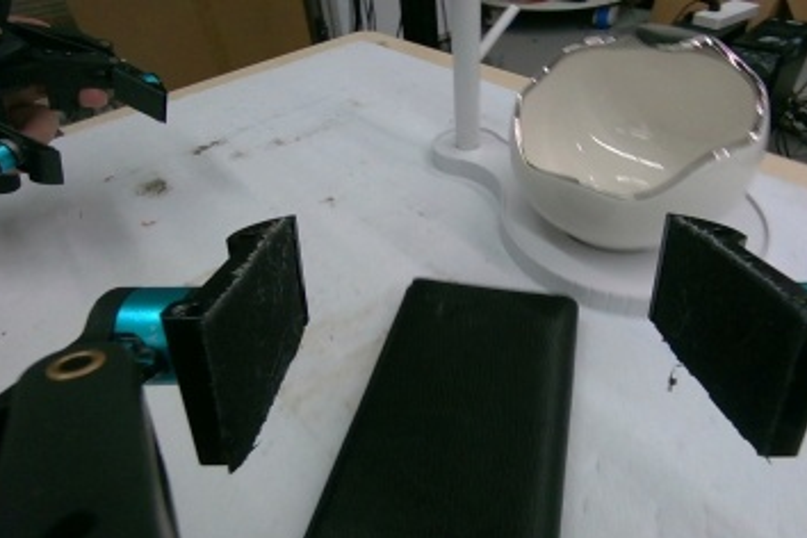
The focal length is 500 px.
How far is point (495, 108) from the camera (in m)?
0.483
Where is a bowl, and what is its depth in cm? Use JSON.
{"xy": [641, 147], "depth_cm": 30.4}
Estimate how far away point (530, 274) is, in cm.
29.9
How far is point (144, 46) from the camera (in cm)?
163.2
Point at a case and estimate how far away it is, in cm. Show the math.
Position in the image: (459, 400)
Opposite edges: (357, 412), (566, 430)
Apparent size = sqrt((566 - 357)^2 + (430 - 412)^2) = 210 px
True size ≈ 8.9 cm
Distance from the camera = focal length * true size / apparent size = 500 * 8.9 / 210 = 21.2 cm
